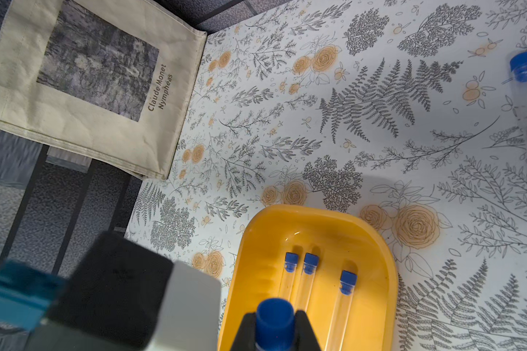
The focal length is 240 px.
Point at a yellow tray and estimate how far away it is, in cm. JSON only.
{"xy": [295, 229], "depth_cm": 29.9}
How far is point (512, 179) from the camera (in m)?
0.20
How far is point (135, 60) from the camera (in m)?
0.52
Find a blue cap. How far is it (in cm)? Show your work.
Location: (273, 312)
Opposite edges: (255, 334), (294, 334)
Size in pixels = 294 − 255 = 39 px
Actual size ≈ 1.3 cm
Depth = focal length × actual size / size in pixels = 240 × 1.3 / 39 = 8.0 cm
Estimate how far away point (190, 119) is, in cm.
55.6
